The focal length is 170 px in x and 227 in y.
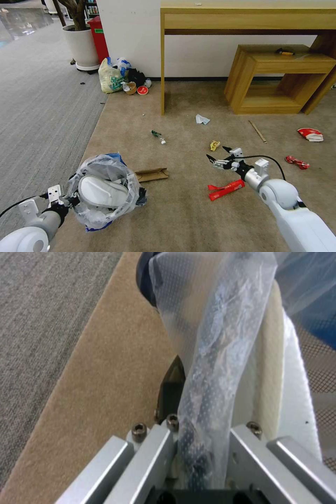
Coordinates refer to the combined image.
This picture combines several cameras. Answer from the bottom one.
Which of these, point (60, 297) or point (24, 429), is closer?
point (24, 429)

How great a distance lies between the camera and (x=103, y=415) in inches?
15.28

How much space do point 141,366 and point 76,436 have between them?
192 millimetres

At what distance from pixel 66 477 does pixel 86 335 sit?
0.256 metres

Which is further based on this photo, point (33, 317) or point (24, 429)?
point (33, 317)

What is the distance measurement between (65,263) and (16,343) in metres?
0.231

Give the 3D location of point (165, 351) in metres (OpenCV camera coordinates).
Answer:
(-0.005, -0.058, 0.477)

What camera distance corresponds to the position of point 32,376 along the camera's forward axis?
385 mm

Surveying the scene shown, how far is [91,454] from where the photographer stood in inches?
14.05

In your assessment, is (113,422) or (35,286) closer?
(113,422)

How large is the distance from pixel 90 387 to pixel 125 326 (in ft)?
0.526

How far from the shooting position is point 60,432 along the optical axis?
35.6cm

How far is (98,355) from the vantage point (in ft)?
1.417

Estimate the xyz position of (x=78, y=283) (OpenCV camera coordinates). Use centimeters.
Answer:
(-26.1, -21.1, 49.4)

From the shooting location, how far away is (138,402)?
1.362 feet

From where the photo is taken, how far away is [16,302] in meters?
0.434

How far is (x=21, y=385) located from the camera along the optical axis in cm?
37.4
